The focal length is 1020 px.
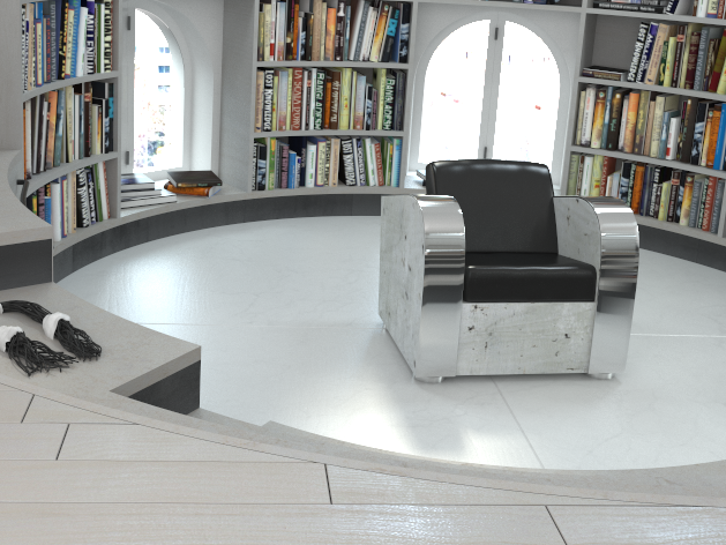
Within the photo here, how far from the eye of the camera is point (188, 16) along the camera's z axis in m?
5.50

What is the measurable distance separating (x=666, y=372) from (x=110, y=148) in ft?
8.91

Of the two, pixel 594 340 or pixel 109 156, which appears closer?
pixel 594 340

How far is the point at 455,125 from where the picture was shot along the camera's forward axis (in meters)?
31.0

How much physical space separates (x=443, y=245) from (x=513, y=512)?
80.4 inches

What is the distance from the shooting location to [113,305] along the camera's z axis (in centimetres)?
435

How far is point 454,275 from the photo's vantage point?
12.0ft

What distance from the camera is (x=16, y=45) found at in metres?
3.83

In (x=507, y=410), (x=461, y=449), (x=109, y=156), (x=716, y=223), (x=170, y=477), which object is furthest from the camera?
(x=716, y=223)

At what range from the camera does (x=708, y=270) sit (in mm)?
5413

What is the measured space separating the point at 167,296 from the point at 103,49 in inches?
47.1

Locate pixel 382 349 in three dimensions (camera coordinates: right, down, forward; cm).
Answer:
(8, 30, 409)

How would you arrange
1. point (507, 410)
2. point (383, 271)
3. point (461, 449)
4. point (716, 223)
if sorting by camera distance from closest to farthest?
1. point (461, 449)
2. point (507, 410)
3. point (383, 271)
4. point (716, 223)

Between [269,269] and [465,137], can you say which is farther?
[465,137]

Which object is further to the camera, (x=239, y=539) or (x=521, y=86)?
(x=521, y=86)

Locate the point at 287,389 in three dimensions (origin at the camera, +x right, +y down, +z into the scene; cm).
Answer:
(-27, 41, 367)

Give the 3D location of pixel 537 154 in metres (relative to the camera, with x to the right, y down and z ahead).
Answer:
(5.40, -3.68, 31.74)

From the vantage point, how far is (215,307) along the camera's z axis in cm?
440

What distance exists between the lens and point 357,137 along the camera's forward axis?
592 cm

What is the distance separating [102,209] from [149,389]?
2601 millimetres

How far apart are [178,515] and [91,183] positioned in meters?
3.47

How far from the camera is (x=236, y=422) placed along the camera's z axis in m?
2.64

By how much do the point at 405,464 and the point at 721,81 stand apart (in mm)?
3867
